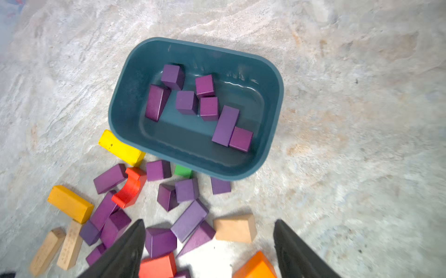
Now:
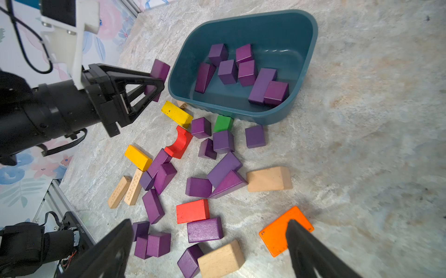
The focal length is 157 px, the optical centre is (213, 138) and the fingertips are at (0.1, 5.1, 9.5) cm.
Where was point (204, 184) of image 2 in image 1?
[168, 236]
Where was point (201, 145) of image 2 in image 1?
[160, 188]
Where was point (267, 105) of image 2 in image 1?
[231, 148]
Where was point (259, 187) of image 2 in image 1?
[227, 237]
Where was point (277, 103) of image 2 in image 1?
[242, 151]
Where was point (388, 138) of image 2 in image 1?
[328, 187]
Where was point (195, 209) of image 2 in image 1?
[160, 267]
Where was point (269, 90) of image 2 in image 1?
[234, 138]
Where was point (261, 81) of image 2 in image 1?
[225, 123]
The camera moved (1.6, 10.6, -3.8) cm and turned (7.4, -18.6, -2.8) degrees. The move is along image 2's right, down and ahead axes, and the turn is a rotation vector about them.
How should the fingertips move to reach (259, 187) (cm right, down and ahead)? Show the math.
Match in image 1: (227, 237)
Lens distortion: small
Without the rotation = (227, 237) rotated by (-7.4, 18.6, 2.8) degrees = (280, 281)
Parallax in y = 281 − 187 = 94 px
Pixels from centre = 281 − 138 = 143 px
Depth = (focal length × move down − pixels from centre × move ahead) ÷ parallax = (157 × 10.6 − 143 × (-3.8)) ÷ 94 = (1664.2 − (-543.4)) ÷ 94 = 2207.6 ÷ 94 = 23.5 cm
Right of the camera ≈ 7.0 cm
Down from the camera ≈ 6.8 cm
From the fingertips = (right, down, depth) − fingertips = (7.0, 6.8, 23.5) − (0.1, 5.1, 9.5) = (6.9, 1.7, 14.0) cm
Between the fingers? no
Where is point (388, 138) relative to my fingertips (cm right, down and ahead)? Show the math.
Match in image 1: (328, 187)
Lens distortion: small
Without the rotation = (328, 187) rotated by (-7.4, 18.6, 2.8) degrees = (445, 247)
Parallax in y = 247 − 138 = 109 px
Pixels from centre = 247 − 138 = 109 px
Depth = (focal length × move down − pixels from centre × move ahead) ÷ parallax = (157 × 10.6 − 109 × (-3.8)) ÷ 109 = (1664.2 − (-414.2)) ÷ 109 = 2078.4 ÷ 109 = 19.1 cm
Right of the camera ≈ 21.5 cm
Down from the camera ≈ 0.0 cm
From the fingertips = (right, down, depth) − fingertips = (21.5, 0.0, 19.1) − (0.1, 5.1, 9.5) = (21.4, -5.1, 9.6) cm
Between the fingers? no
